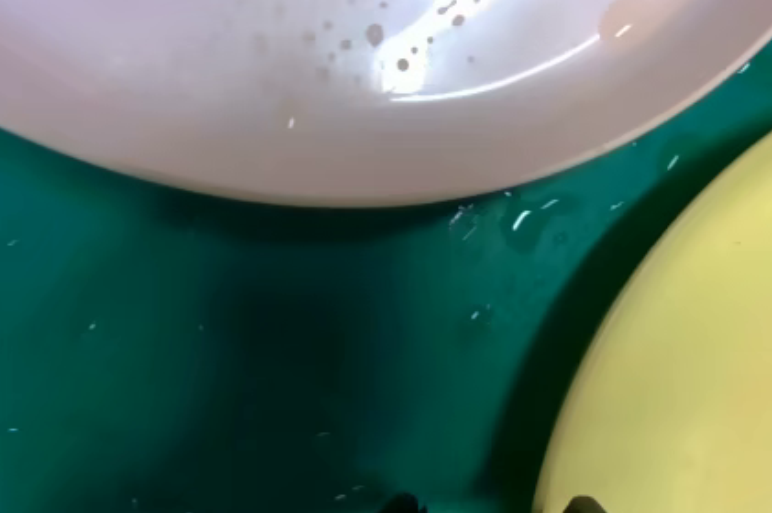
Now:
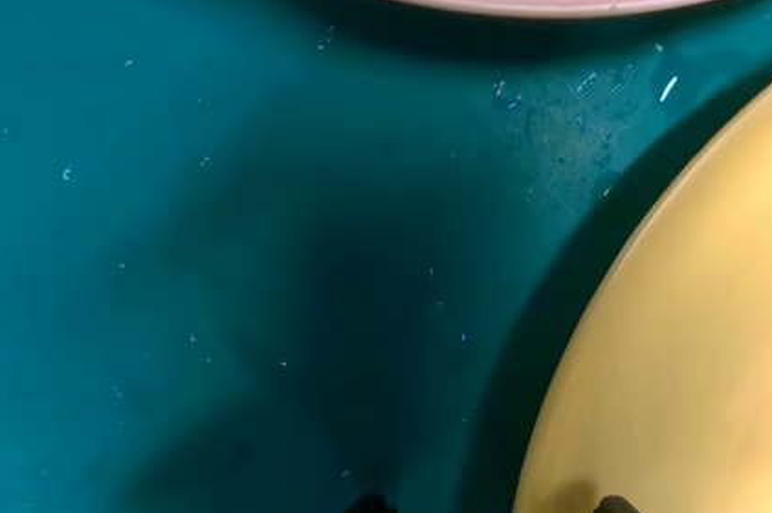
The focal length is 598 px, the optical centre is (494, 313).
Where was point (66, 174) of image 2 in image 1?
out of view
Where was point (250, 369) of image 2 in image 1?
[149, 512]
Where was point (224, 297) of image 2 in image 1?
[119, 448]
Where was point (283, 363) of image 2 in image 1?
[181, 503]
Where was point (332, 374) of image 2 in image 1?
[230, 508]
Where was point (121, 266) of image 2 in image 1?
[14, 430]
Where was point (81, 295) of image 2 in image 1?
out of view
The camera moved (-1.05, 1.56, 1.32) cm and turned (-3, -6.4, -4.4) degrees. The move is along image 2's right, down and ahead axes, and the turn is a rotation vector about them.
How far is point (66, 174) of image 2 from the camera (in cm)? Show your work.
Match in image 1: out of view, so can't triangulate
Depth ~ 8.9 cm
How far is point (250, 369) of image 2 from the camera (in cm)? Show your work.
Match in image 1: (149, 512)
Lens distortion: small
Without the rotation = (149, 512) rotated by (3, 6.4, 4.4) degrees = (225, 445)
Parallax in y = 445 - 369 = 76 px
Pixels from centre = 445 - 313 = 132 px
Depth = (focal length * move down - pixels from centre * move ahead) / parallax = (598 * 1.56 - 132 * 1.32) / 76 = (932.88 - 174.24) / 76 = 758.64 / 76 = 10.0 cm
